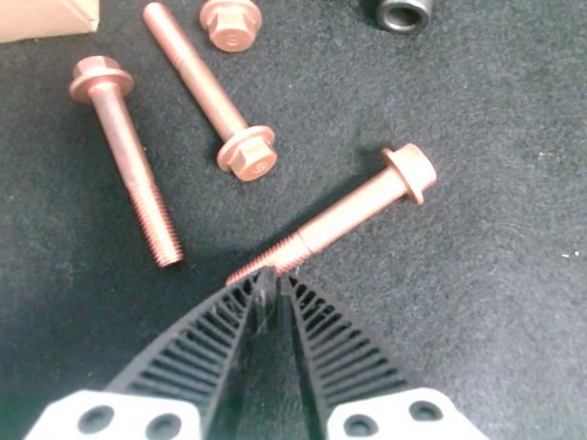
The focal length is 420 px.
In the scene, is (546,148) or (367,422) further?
(546,148)

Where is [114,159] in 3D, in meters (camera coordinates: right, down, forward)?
(-0.065, -0.021, 0.156)

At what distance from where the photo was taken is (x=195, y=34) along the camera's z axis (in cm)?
16.3

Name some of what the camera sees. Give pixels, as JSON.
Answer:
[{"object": "dark sleeve", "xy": [406, 12]}]

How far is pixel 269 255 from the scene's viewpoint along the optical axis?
13.7 centimetres

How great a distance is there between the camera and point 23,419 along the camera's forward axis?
0.146 meters

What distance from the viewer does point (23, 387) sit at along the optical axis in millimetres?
147

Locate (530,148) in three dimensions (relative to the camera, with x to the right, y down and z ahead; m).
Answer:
(0.084, -0.023, 0.145)

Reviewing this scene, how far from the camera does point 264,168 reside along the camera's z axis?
5.56 inches

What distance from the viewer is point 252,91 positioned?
157mm

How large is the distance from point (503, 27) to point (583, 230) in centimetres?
7.7

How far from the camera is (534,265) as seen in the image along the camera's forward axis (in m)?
0.139

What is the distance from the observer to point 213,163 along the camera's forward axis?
0.505 feet

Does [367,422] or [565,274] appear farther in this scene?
[565,274]

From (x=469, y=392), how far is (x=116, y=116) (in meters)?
0.148

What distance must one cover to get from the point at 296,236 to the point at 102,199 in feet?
0.246

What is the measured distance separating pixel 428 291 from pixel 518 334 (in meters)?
0.031

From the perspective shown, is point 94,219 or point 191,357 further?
point 94,219
